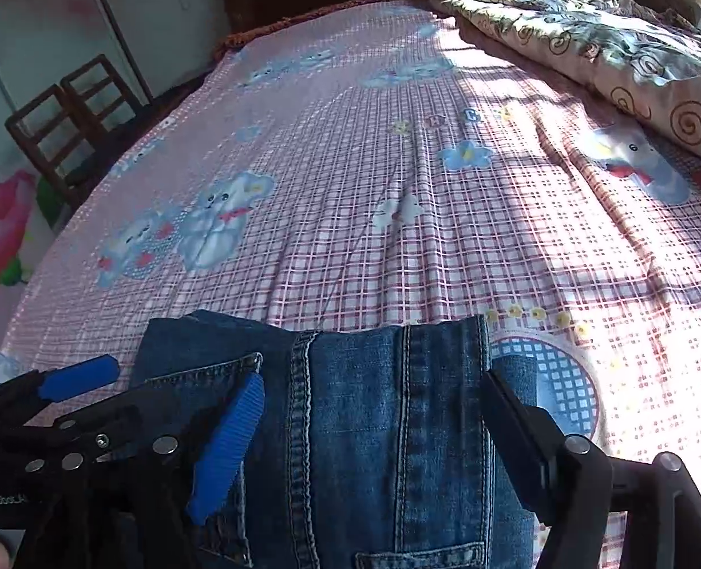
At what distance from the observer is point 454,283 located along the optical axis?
24.0cm

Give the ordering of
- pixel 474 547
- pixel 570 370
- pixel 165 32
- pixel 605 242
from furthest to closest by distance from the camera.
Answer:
1. pixel 165 32
2. pixel 605 242
3. pixel 570 370
4. pixel 474 547

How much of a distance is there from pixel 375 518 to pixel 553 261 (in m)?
0.204

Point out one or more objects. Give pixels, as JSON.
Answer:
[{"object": "wooden chair", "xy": [76, 126]}]

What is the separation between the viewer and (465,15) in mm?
671

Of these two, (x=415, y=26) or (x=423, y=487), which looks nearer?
(x=423, y=487)

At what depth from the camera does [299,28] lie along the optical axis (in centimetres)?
100.6

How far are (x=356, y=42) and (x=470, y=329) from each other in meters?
0.883

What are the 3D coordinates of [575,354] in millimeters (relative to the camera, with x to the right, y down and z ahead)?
(135, 43, 178)

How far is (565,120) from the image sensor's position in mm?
331

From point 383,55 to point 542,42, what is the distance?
0.354 m

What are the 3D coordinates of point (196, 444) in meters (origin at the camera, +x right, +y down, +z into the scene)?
(-0.037, 0.038, 0.072)

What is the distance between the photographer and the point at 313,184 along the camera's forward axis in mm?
372

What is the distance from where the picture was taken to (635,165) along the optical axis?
0.252m

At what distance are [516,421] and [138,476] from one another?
0.304ft

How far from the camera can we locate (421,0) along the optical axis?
91.4 cm

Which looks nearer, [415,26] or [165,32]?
[415,26]

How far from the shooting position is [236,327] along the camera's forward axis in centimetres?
23.4
